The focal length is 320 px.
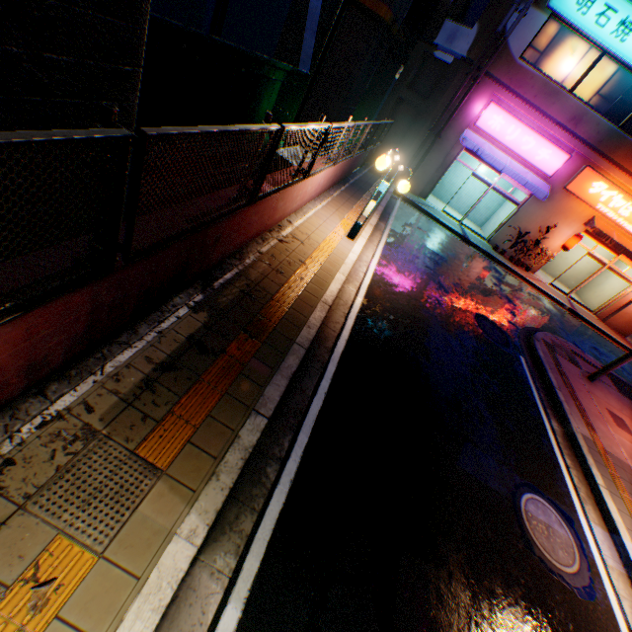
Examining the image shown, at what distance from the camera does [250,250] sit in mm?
5934

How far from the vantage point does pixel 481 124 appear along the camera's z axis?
15250 millimetres

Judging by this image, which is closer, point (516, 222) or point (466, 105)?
point (466, 105)

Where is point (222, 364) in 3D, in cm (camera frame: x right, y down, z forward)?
(-116, 61, 392)

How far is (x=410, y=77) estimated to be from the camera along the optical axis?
55.1 feet

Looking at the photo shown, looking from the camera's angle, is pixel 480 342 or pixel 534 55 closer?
pixel 480 342

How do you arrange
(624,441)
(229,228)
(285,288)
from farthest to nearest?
(624,441), (285,288), (229,228)

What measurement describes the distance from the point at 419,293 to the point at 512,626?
6.80 meters

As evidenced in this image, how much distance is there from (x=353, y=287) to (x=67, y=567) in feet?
20.4

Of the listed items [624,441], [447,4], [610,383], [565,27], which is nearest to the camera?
[624,441]

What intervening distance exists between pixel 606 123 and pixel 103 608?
21.2 m

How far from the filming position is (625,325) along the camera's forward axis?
17.7m

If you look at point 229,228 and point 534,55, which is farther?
point 534,55

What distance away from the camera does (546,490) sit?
559 cm

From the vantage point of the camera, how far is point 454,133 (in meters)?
15.7

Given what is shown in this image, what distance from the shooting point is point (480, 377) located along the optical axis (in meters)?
7.27

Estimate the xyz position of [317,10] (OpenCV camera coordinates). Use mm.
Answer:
(169, -34909, 36094)

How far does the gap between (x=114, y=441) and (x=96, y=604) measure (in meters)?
1.12

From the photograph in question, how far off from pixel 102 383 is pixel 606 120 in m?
20.6

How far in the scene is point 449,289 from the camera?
10.4 meters

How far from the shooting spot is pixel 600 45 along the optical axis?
12.7m

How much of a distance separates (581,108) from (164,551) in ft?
66.8

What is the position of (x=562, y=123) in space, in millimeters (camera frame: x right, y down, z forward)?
(11159, -8699, 14312)
